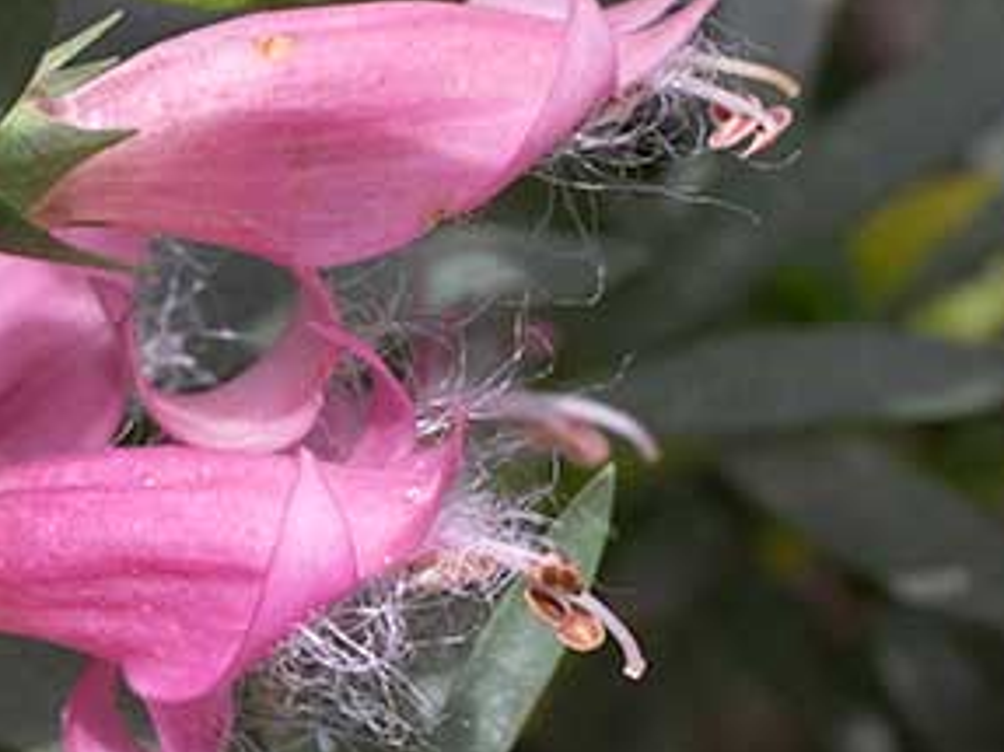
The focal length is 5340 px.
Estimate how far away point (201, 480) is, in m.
0.220
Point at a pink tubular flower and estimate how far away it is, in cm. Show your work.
Position in the image: (393, 106)
Edge pixels: (36, 211), (764, 71)
Size in the image = √((764 - 36)² + (211 - 71)²) = 741 px
Actual size ≈ 3.1 cm
Depth = focal length × actual size / size in the image = 5340 × 3.1 / 741 = 22.3 cm
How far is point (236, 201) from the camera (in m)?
0.223
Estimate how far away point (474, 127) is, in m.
0.219
